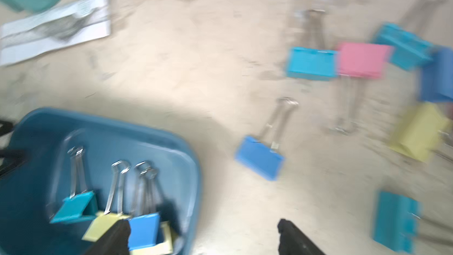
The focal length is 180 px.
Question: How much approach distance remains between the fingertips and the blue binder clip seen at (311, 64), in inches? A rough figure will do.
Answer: About 7 in

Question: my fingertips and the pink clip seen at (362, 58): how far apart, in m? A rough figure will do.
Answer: About 0.25 m

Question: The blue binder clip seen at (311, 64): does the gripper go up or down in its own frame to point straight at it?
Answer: Up

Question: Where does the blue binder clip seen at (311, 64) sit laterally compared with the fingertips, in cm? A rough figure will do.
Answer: Right: 13 cm

